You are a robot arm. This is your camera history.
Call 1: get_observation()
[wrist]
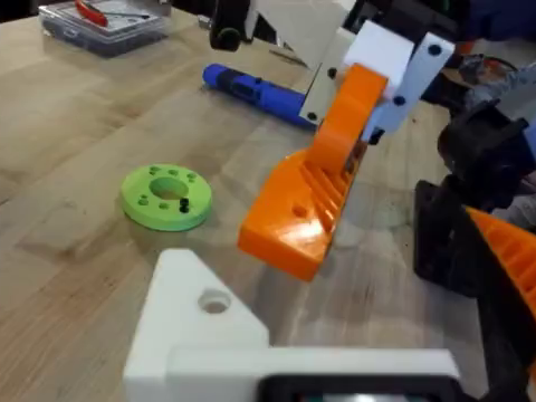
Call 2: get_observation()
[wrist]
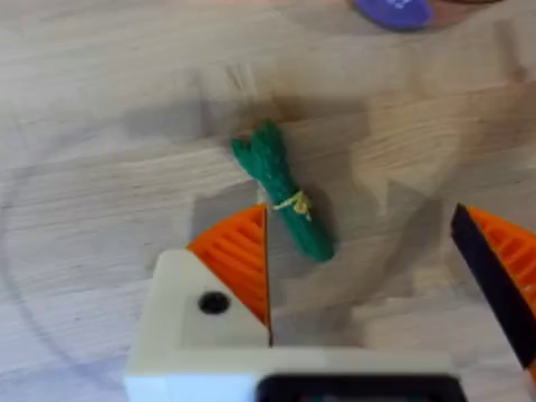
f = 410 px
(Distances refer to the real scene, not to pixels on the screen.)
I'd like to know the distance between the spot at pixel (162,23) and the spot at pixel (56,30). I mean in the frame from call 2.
6.9 centimetres
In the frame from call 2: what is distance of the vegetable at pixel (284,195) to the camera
27.0 centimetres
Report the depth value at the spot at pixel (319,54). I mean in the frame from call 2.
28.6 centimetres
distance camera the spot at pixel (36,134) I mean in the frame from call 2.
27.3 centimetres
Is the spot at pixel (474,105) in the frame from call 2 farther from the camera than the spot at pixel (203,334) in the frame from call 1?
yep
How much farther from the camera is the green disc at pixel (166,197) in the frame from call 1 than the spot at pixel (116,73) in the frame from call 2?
14.6 centimetres
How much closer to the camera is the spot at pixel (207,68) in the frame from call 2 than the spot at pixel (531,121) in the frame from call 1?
12.5 centimetres
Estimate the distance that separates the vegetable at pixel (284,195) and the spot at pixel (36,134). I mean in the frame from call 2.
17.1 centimetres
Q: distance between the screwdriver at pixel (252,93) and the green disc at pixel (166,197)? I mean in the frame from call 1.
28.1 centimetres
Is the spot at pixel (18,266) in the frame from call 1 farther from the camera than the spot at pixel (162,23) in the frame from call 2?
yep
